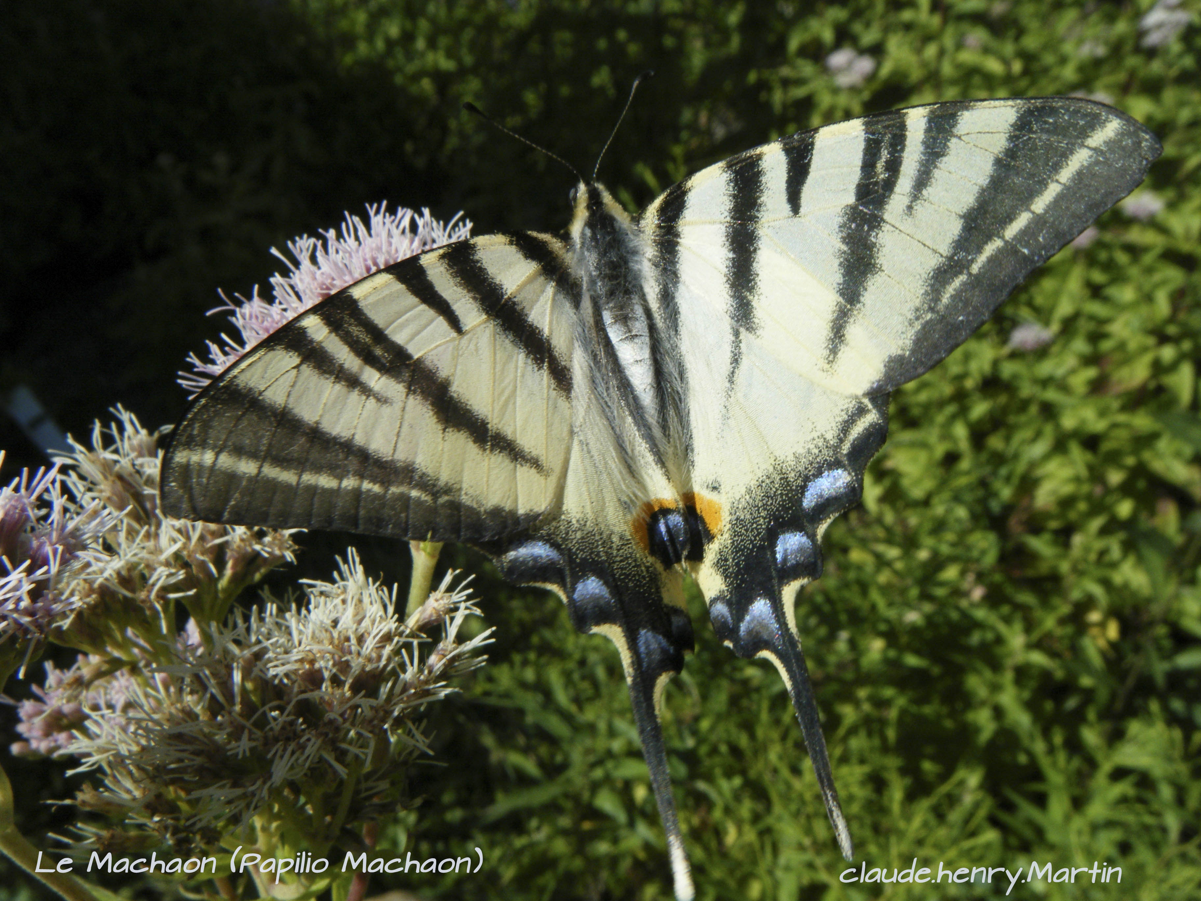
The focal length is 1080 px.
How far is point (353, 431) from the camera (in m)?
0.064
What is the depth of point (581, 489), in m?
0.076
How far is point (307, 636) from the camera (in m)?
0.065
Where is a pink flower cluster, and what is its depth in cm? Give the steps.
Position in the image: (323, 278)
Endpoints: (179, 374), (460, 213)
Size in pixels = √((460 − 179)² + (374 − 213)²) = 324 px
Actual size ≈ 2.2 cm
Distance from the camera = focal length × actual size / size in pixels = 1080 × 2.2 / 324 = 7.3 cm
